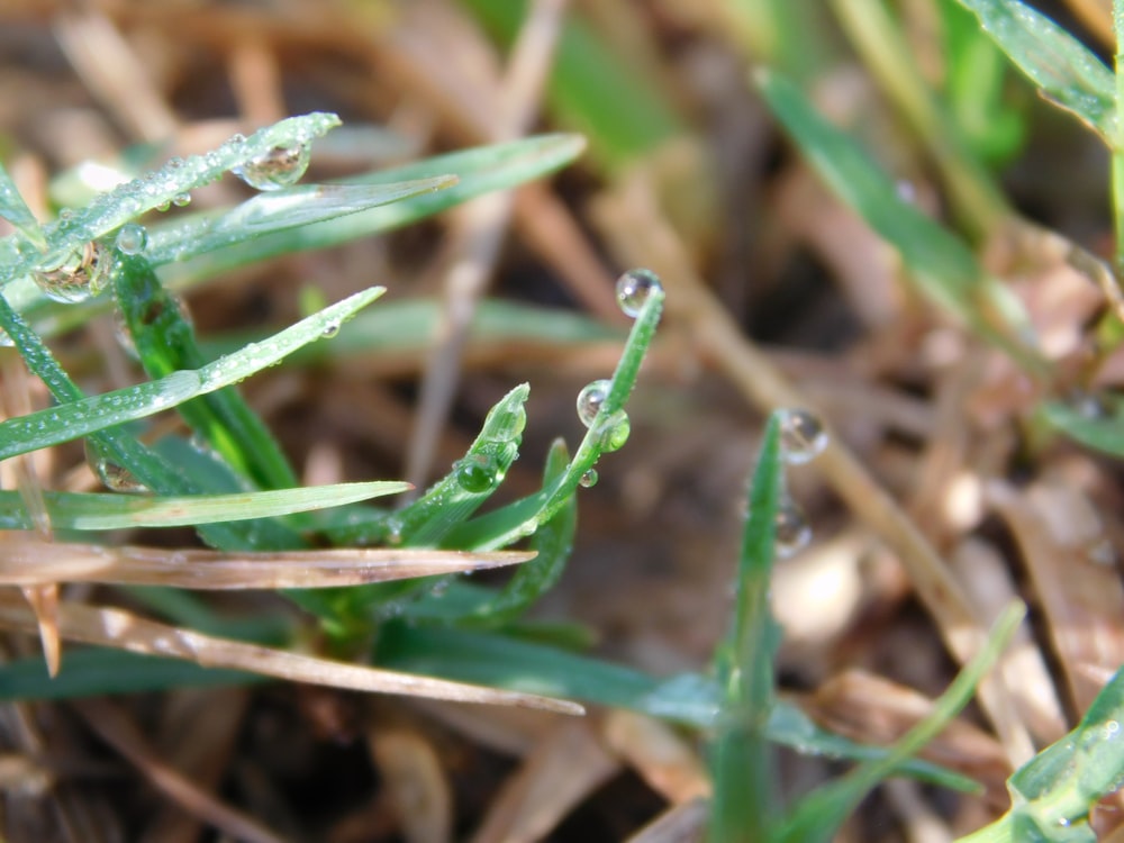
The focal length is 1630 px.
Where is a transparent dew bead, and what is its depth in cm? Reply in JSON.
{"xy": [275, 168], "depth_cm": 5.5}
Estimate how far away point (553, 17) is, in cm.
8.5
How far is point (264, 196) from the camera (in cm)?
5.5
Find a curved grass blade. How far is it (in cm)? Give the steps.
Pixel: (609, 689)
Edge pixels: (380, 635), (973, 783)
Size in the image = √((973 − 380)² + (783 − 635)²) = 611 px
Actual size ≈ 2.3 cm
Distance = focal length × actual size ÷ size in the image = 1630 × 2.3 ÷ 611 = 6.1 cm
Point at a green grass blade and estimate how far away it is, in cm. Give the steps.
Pixel: (904, 226)
Edge pixels: (758, 73), (1043, 370)
Size in the image = √((1043 − 758)² + (370 − 73)²) = 412 px
Actual size ≈ 1.7 cm
Distance = focal length × actual size ÷ size in the image = 1630 × 1.7 ÷ 412 = 6.7 cm
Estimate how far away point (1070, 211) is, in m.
0.079
